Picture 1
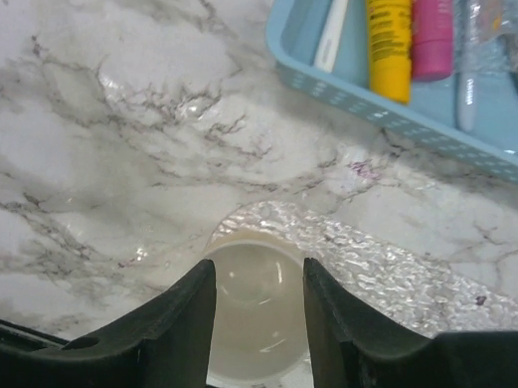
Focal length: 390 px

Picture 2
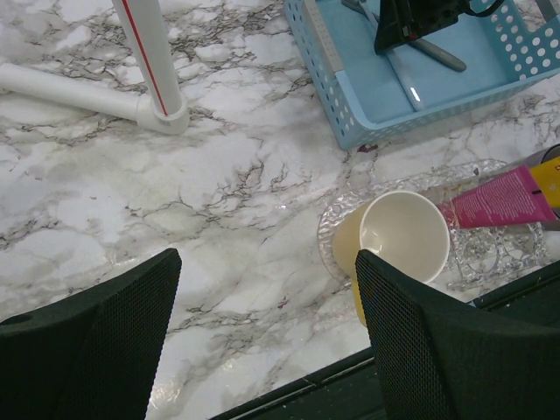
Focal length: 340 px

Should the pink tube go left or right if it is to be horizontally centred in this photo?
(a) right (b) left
(b)
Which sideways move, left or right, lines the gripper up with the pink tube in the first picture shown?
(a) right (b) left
(a)
